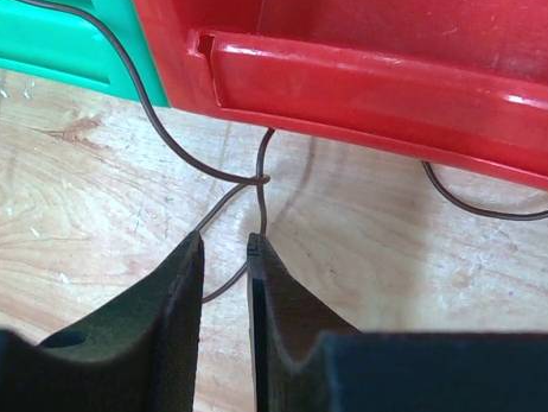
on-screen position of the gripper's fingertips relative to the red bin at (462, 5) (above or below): below
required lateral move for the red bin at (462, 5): right
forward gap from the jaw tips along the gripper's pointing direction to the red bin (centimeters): 4.6
